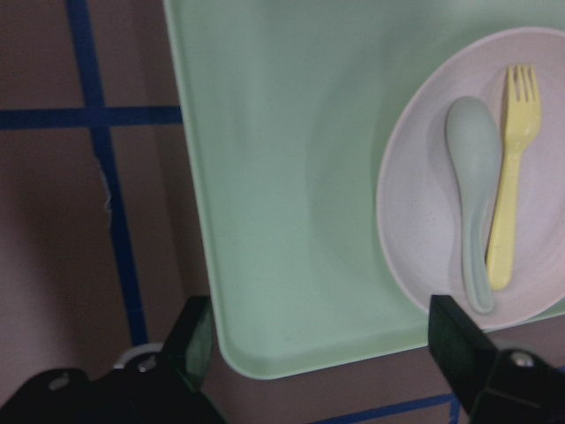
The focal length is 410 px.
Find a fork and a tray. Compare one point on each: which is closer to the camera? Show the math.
Fork: at (513, 177), depth: about 28.3 cm
Tray: at (282, 177), depth: about 25.1 cm
Compare the depths: 25.1 < 28.3
Closer: tray
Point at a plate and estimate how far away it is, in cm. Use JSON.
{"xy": [414, 230], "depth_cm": 27.9}
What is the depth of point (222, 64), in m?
0.225
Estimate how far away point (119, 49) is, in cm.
21.1
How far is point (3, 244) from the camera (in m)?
0.222
